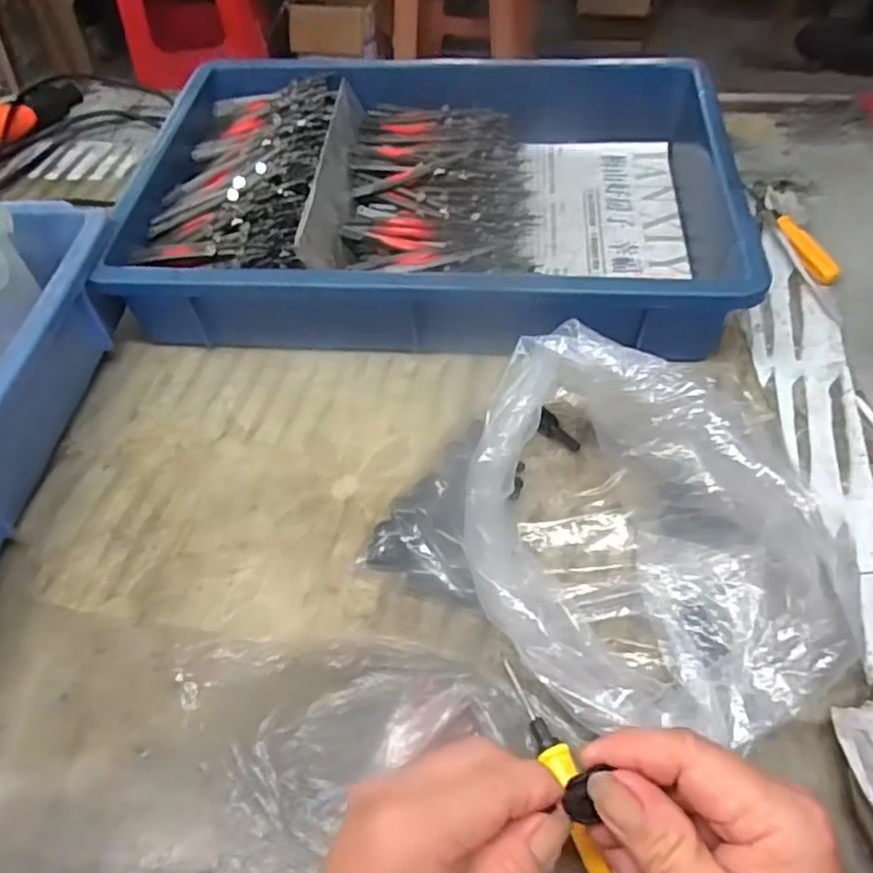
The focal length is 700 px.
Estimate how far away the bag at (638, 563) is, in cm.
34.6
